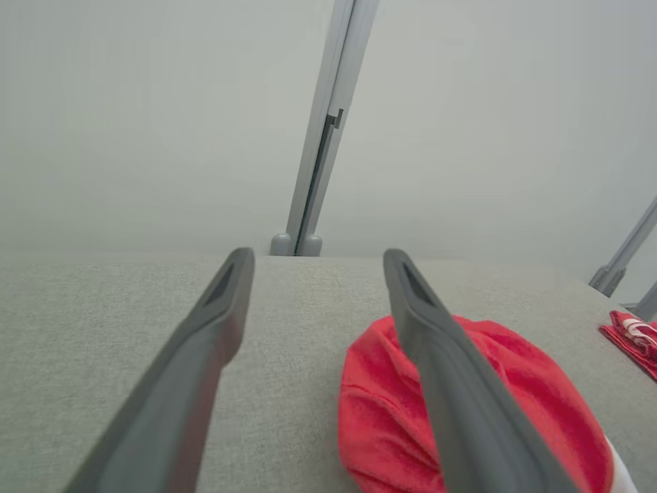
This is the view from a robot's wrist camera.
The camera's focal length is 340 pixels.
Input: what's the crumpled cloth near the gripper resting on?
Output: It's lying on the light gray surface.
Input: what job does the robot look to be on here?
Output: It looks like it's handling cloth items, probably picking up or folding them.
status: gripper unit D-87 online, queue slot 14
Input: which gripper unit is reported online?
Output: Gripper unit D-87 is online.
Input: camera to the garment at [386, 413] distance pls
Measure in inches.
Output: About 6.8 inches
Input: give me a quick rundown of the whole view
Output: Two gray gripper fingers reach in over a light gray surface, with a crumpled red cloth by the right finger. Another red and white cloth sits at the right edge. Behind it all is a pale wall or panel with metal framing.
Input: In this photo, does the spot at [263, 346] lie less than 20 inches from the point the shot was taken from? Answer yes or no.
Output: Yes
